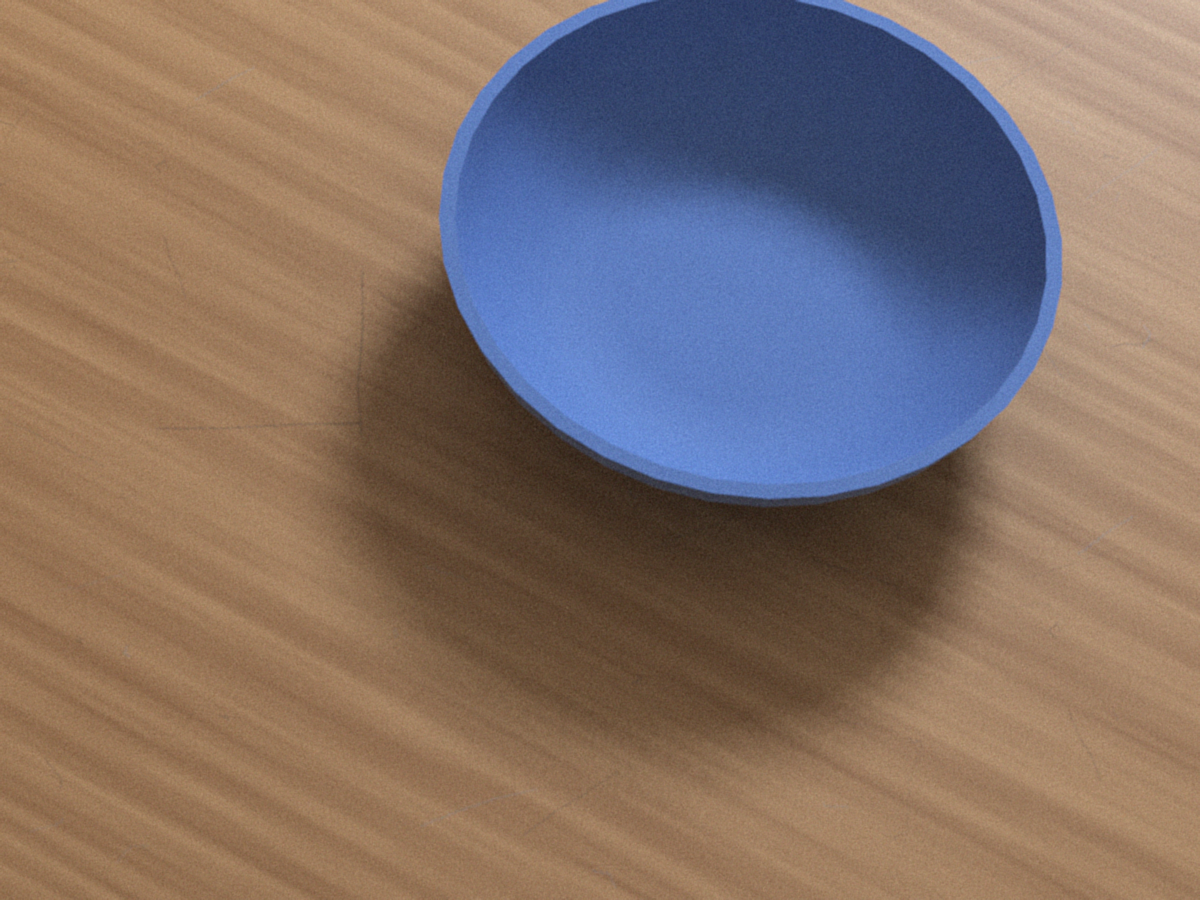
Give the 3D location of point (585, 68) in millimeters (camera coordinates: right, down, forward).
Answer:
(-3, -74, 692)

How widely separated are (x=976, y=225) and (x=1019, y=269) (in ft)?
0.05

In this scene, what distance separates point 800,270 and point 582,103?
0.05 m

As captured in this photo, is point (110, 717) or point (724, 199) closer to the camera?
point (110, 717)

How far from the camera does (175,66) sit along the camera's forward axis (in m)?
0.71

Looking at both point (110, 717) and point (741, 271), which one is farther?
point (741, 271)

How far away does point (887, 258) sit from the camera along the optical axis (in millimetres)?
695

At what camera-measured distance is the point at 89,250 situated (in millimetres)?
683

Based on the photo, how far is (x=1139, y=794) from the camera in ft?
2.11

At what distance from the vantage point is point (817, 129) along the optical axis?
70.3 cm

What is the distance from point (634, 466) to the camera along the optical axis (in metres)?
0.64

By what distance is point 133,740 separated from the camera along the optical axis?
0.63m

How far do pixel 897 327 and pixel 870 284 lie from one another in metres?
0.01

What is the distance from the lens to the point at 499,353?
645 mm

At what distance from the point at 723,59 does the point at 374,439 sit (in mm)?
106

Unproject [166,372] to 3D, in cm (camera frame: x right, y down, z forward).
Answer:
(-8.1, -1.5, 67.1)

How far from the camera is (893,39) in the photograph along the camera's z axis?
693 millimetres

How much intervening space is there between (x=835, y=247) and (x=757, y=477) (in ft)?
0.20

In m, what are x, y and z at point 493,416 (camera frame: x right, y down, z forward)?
(-0.020, -0.006, 0.672)

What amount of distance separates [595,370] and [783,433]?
0.04 metres
